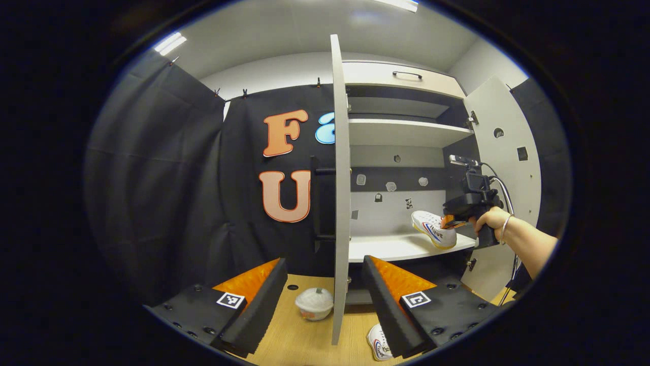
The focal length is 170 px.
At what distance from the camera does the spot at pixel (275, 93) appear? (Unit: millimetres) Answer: 942
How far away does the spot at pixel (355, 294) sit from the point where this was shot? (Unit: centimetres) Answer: 44
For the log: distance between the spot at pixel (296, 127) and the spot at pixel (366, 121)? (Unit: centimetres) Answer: 55
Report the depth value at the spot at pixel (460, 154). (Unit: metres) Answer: 0.51
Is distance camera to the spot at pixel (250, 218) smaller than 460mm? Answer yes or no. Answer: no
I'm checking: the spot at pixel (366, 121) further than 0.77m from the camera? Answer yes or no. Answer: no
